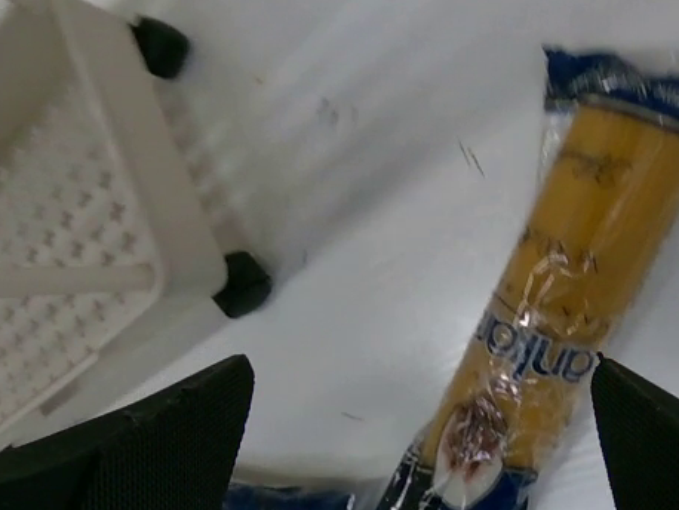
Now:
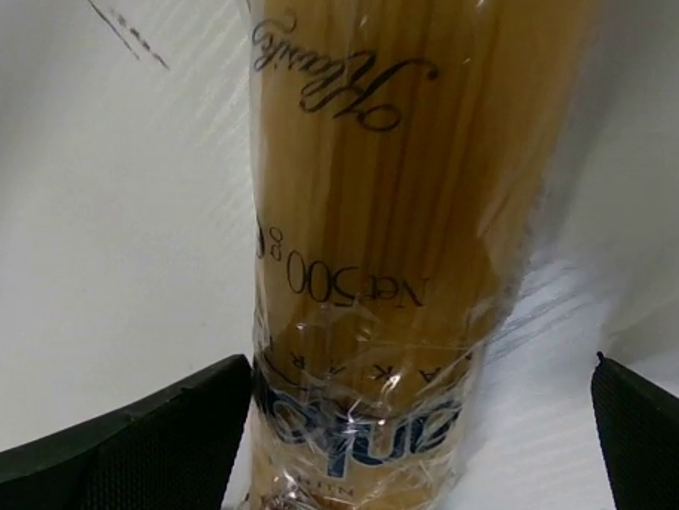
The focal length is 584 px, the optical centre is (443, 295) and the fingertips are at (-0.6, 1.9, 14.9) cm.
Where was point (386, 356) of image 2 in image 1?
[571, 300]
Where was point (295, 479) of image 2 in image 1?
[489, 382]
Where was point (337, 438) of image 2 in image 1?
[528, 348]
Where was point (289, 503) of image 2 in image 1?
[477, 402]
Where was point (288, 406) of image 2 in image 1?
[504, 328]
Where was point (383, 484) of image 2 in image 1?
[539, 395]
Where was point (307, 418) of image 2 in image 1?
[514, 335]
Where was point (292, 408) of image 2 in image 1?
[507, 329]
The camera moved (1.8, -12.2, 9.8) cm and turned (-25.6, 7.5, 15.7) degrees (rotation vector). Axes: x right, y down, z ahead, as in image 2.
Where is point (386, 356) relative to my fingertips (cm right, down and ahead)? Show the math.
In image 1: (571, 300)
Lens distortion: small
Without the rotation = (571, 300) rotated by (25.6, -7.5, -15.7) degrees = (460, -2)
Shift in y = -2 - 356 = -358 px
Pixels from centre = -2 - 295 = -297 px
Depth = (focal length * move down - pixels from centre * move ahead) / shift = (584 * (-12.2) - (-297) * 9.8) / (-358) = (-7124.8 - (-2910.6)) / (-358) = -4214.2 / (-358) = 11.8 cm
Right of the camera = (x - centre x) * depth / focal length = (386 - 443) * 11.8 / 584 = -1.2 cm
Down from the camera = (y - centre y) * depth / focal length = (356 - 295) * 11.8 / 584 = 1.2 cm
From the fingertips = (right, down, depth) - fingertips = (-1.2, 1.2, 11.8) - (-0.6, 1.9, 14.9) = (-0.6, -0.7, -3.1) cm
Would the fingertips close on that exact spot? no
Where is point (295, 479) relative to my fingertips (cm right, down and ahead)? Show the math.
In image 1: (489, 382)
Lens distortion: small
Without the rotation = (489, 382) rotated by (25.6, -7.5, -15.7) degrees = (398, 112)
Shift in y = 112 - 479 = -367 px
Pixels from centre = 112 - 295 = -183 px
Depth = (focal length * move down - pixels from centre * move ahead) / shift = (584 * (-12.2) - (-183) * 9.8) / (-367) = (-7124.8 - (-1793.4)) / (-367) = -5331.4 / (-367) = 14.5 cm
Right of the camera = (x - centre x) * depth / focal length = (295 - 443) * 14.5 / 584 = -3.7 cm
Down from the camera = (y - centre y) * depth / focal length = (479 - 295) * 14.5 / 584 = 4.6 cm
From the fingertips = (right, down, depth) - fingertips = (-3.7, 4.6, 14.5) - (-0.6, 1.9, 14.9) = (-3.1, 2.7, -0.4) cm
Would the fingertips close on that exact spot? maybe
